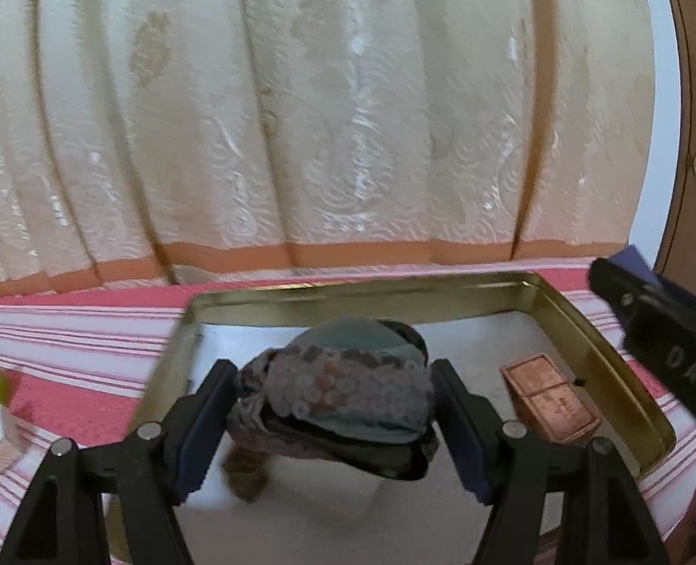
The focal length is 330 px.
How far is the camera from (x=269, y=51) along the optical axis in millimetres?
245

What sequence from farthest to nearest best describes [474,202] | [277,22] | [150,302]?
[474,202] > [150,302] > [277,22]

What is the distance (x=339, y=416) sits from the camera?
7.4 centimetres

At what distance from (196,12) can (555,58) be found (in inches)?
13.74

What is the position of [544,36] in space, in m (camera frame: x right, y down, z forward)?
(0.212, -0.257, 0.227)

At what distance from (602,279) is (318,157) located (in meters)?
0.26

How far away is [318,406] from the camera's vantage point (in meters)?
0.07

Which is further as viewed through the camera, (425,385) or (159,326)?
(159,326)

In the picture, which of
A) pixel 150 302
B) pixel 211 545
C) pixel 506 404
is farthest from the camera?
pixel 150 302

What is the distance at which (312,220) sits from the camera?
0.33 metres

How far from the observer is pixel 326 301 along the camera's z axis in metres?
0.25

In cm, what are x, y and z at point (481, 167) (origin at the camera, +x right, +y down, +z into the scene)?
(14.5, -12.4, 31.9)

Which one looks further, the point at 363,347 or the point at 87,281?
the point at 87,281

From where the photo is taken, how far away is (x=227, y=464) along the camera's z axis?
5.67 inches

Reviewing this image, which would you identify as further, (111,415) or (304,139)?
(304,139)

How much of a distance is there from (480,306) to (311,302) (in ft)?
0.47

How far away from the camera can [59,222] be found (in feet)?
0.89

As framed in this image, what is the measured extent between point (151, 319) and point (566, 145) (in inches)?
19.02

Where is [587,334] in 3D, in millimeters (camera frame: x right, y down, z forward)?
(174, 38, 190)

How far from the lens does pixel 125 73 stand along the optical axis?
0.793 ft

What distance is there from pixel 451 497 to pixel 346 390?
0.398 ft

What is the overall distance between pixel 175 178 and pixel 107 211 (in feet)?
0.28

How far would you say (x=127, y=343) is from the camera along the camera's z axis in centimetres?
25.1
